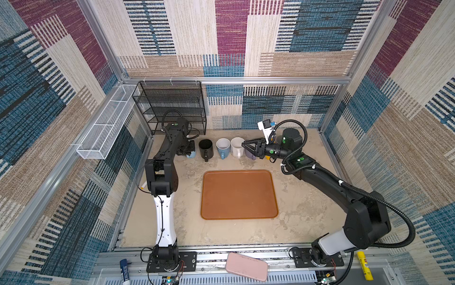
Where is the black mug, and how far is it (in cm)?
(206, 147), 102.1 cm
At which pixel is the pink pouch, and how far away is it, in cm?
(257, 269), 71.6 cm
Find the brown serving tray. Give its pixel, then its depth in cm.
(241, 194), 94.0 cm
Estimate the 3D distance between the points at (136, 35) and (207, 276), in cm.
106.6
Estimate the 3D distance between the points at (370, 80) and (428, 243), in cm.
67.3
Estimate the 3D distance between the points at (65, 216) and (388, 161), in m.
1.25
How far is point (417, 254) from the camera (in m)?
0.65
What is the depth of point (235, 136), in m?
1.21
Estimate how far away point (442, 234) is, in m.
0.57
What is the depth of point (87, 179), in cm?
72.0
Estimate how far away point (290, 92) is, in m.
1.06
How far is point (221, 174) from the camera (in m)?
1.02
